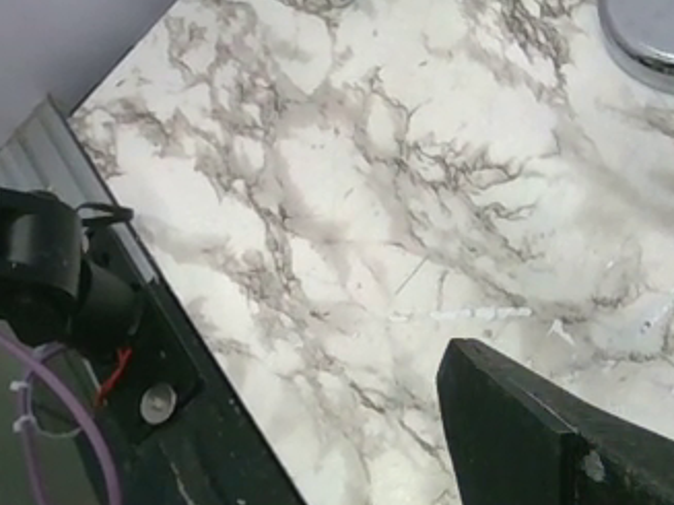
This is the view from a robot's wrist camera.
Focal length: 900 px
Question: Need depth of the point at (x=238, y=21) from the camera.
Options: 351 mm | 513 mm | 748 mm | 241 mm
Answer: 748 mm

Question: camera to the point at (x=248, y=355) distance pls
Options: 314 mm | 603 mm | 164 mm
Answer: 603 mm

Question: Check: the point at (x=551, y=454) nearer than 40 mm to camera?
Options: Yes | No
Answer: No

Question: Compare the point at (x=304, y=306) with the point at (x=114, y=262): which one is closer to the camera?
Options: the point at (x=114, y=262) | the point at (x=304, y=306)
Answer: the point at (x=304, y=306)

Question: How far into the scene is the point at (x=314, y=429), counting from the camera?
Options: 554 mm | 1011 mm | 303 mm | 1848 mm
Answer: 554 mm

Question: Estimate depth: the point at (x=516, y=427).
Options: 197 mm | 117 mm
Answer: 117 mm

